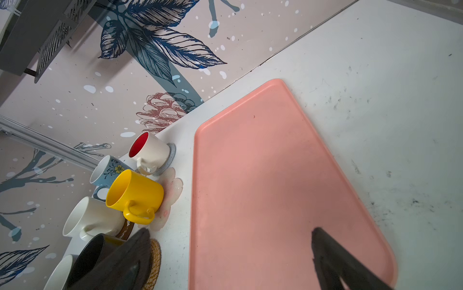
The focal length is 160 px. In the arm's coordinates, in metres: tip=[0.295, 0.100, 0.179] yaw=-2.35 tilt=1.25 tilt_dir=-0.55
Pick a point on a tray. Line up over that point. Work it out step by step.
Tray: pixel (272, 187)
Going straight down, the gripper lands at: (303, 265)
Offset right in the picture ≈ -0.021 m
Offset up in the picture ≈ 0.100 m
Picture right, in the arm's axes = (cos(yaw), sin(yaw)) = (cos(-2.35), sin(-2.35)) = (-0.703, -0.711)
Picture up, in the arm's axes = (-sin(yaw), cos(yaw)) = (0.711, -0.703)
Move = offset right × picture right + offset up × picture up = -0.021 × (-0.703, -0.711) + 0.100 × (0.711, -0.703) = (0.086, -0.055) m
Goal = tip + move = (0.295, 0.100) + (0.086, -0.055) = (0.381, 0.045) m
Length of the move = √(0.086² + (-0.055)²) = 0.102 m
Already lined up (within 0.02 m)? 0.102 ≥ 0.02, so no
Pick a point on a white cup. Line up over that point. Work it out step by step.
White cup: pixel (150, 151)
Going straight down, the gripper lands at: (303, 265)
Offset right in the picture ≈ -0.319 m
Offset up in the picture ≈ 0.252 m
Picture right, in the arm's axes = (cos(yaw), sin(yaw)) = (cos(-2.35), sin(-2.35)) = (-0.703, -0.711)
Picture up, in the arm's axes = (-sin(yaw), cos(yaw)) = (0.711, -0.703)
Move = offset right × picture right + offset up × picture up = -0.319 × (-0.703, -0.711) + 0.252 × (0.711, -0.703) = (0.403, 0.050) m
Goal = tip + move = (0.295, 0.100) + (0.403, 0.050) = (0.698, 0.150) m
Length of the move = √(0.403² + 0.050²) = 0.406 m
Already lined up (within 0.02 m)? 0.406 ≥ 0.02, so no
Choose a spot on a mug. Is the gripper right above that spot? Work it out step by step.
Mug: pixel (92, 220)
Going straight down, the gripper lands at: (303, 265)
Offset right in the picture ≈ -0.418 m
Offset up in the picture ≈ 0.096 m
Picture right, in the arm's axes = (cos(yaw), sin(yaw)) = (cos(-2.35), sin(-2.35)) = (-0.703, -0.711)
Picture up, in the arm's axes = (-sin(yaw), cos(yaw)) = (0.711, -0.703)
Move = offset right × picture right + offset up × picture up = -0.418 × (-0.703, -0.711) + 0.096 × (0.711, -0.703) = (0.362, 0.230) m
Goal = tip + move = (0.295, 0.100) + (0.362, 0.230) = (0.657, 0.330) m
Length of the move = √(0.362² + 0.230²) = 0.429 m
Lined up (within 0.02 m)? 0.429 ≥ 0.02, so no
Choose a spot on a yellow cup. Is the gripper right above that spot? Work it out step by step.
Yellow cup: pixel (135, 194)
Going straight down, the gripper lands at: (303, 265)
Offset right in the picture ≈ -0.295 m
Offset up in the picture ≈ 0.126 m
Picture right, in the arm's axes = (cos(yaw), sin(yaw)) = (cos(-2.35), sin(-2.35)) = (-0.703, -0.711)
Picture up, in the arm's axes = (-sin(yaw), cos(yaw)) = (0.711, -0.703)
Move = offset right × picture right + offset up × picture up = -0.295 × (-0.703, -0.711) + 0.126 × (0.711, -0.703) = (0.297, 0.121) m
Goal = tip + move = (0.295, 0.100) + (0.297, 0.121) = (0.592, 0.221) m
Length of the move = √(0.297² + 0.121²) = 0.321 m
Lined up (within 0.02 m)? 0.321 ≥ 0.02, so no
